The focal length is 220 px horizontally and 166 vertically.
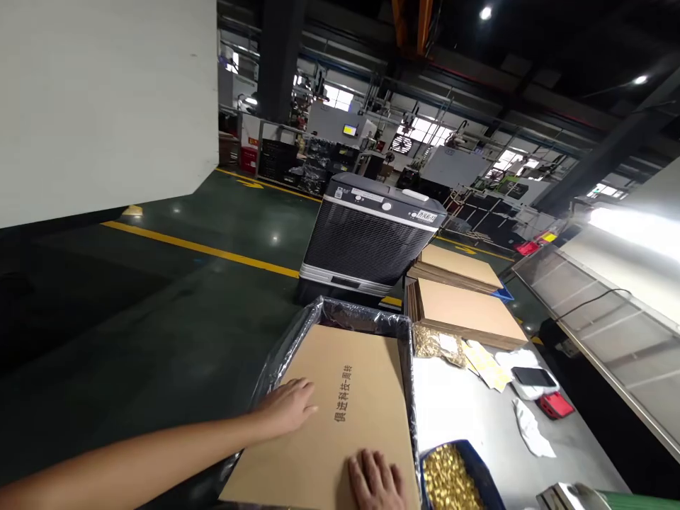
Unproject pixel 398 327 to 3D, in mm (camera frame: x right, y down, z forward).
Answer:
(225, 363, 803)

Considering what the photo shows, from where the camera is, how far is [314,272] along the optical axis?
1.404 meters

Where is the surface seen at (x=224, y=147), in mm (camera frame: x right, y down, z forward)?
(-2265, -2896, 4936)

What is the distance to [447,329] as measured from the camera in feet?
2.843

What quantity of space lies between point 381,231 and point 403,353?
721 millimetres

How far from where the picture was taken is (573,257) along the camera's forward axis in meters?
0.987

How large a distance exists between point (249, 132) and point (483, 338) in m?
4.800

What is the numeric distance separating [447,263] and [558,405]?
992 mm

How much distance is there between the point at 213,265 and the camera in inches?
78.40

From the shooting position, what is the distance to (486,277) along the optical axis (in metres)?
1.224

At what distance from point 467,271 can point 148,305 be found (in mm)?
2051

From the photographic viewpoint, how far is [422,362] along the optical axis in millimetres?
759

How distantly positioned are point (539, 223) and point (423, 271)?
5.058 meters

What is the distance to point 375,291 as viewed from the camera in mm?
1398

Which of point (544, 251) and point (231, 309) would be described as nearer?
point (544, 251)

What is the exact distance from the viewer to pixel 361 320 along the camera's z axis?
819mm

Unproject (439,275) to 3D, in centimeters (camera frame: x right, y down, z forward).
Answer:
(55.6, 15.4, 114.8)

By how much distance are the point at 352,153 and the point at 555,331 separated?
3.552 metres

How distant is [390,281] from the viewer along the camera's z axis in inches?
51.21
